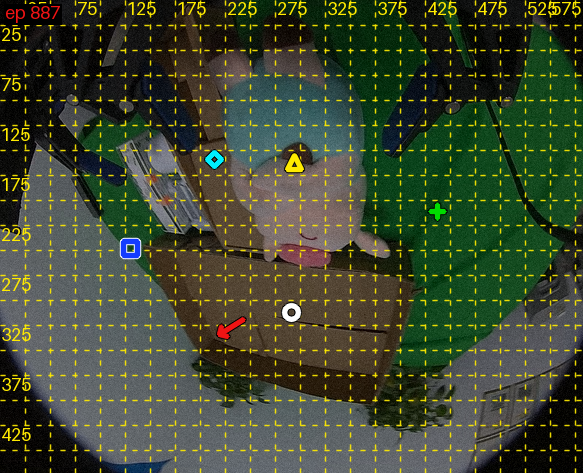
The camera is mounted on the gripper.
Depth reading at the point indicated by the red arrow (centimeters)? 48.7 centimeters from the camera.
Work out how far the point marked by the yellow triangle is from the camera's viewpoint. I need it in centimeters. About 11.7 centimeters.
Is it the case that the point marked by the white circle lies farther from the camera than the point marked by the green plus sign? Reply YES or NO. YES
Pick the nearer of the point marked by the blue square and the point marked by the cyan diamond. The point marked by the cyan diamond is closer.
